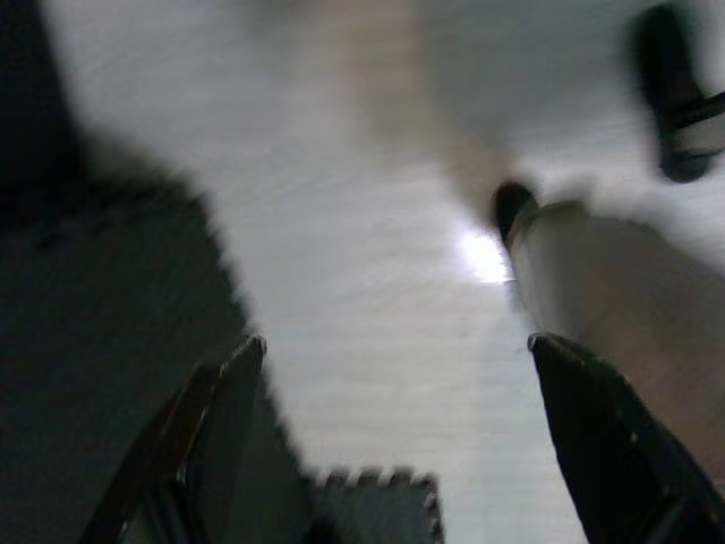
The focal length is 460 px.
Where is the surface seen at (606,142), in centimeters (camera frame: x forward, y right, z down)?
(51.7, 26.9, -14.5)

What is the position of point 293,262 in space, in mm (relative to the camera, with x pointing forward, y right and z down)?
(651, -104, -12)

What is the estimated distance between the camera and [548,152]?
1.751 ft

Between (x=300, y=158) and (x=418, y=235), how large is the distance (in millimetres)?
183

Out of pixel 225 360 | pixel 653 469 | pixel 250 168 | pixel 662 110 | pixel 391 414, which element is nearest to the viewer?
pixel 653 469

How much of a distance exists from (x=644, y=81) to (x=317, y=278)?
1.497 ft

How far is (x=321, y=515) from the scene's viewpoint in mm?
842

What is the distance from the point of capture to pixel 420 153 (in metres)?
0.577

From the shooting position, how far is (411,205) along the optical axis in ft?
1.973

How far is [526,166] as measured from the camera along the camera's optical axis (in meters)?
0.546

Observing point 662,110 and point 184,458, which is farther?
point 662,110

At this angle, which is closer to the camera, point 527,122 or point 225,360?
point 225,360

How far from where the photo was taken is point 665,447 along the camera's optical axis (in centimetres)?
7.0

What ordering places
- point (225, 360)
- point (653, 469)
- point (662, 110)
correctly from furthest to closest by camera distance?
point (662, 110) → point (225, 360) → point (653, 469)

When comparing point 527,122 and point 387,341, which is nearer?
point 527,122

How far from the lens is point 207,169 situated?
2.050 ft

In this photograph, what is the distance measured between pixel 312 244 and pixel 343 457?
1.257 feet

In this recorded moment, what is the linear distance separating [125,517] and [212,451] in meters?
0.017

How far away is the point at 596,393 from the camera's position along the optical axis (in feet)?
0.265

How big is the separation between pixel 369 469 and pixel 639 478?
2.575 feet

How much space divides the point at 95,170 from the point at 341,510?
69.9 cm

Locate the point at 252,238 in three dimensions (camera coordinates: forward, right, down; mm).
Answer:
(644, -162, -45)

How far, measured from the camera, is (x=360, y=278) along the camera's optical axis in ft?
2.136
